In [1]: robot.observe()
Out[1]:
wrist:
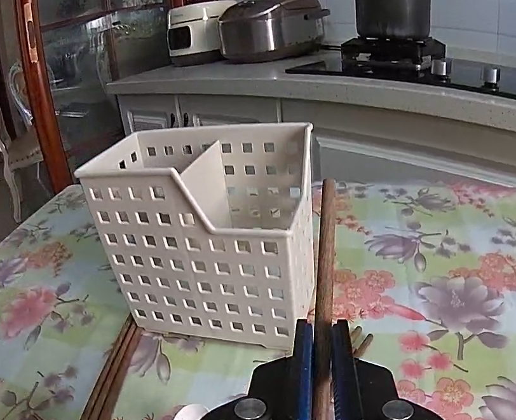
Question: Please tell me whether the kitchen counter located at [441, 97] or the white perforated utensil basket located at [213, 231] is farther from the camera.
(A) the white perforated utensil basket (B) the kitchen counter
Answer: (B) the kitchen counter

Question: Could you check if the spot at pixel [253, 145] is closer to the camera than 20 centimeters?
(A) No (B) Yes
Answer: (A) No

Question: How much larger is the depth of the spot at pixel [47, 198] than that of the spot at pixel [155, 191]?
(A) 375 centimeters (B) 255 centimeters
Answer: (B) 255 centimeters

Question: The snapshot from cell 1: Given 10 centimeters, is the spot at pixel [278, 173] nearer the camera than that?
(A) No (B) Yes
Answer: (A) No

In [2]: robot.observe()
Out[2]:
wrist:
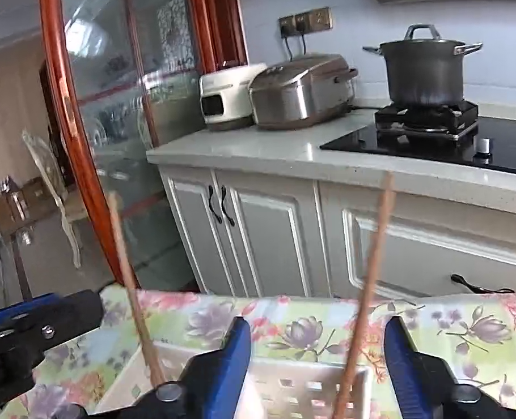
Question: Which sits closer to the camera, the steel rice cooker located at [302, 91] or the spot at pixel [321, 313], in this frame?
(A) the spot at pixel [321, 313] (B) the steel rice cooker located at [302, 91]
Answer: (A) the spot at pixel [321, 313]

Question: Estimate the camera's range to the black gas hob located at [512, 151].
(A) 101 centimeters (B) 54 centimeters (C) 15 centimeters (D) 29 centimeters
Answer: (B) 54 centimeters

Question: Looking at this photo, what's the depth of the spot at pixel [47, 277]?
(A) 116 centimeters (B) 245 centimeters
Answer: (B) 245 centimeters

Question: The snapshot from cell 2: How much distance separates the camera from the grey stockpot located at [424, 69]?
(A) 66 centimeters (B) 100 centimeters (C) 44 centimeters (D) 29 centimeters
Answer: (A) 66 centimeters

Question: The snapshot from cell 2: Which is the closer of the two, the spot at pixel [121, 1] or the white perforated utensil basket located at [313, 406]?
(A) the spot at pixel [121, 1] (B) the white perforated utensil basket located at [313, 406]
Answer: (B) the white perforated utensil basket located at [313, 406]

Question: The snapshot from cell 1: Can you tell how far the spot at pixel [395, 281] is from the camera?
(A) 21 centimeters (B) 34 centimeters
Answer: (B) 34 centimeters

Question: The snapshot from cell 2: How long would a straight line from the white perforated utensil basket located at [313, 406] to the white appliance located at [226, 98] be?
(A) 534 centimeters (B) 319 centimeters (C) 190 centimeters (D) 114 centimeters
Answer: (D) 114 centimeters

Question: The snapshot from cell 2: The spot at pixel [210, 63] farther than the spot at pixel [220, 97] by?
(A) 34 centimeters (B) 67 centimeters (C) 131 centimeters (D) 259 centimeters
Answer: (A) 34 centimeters

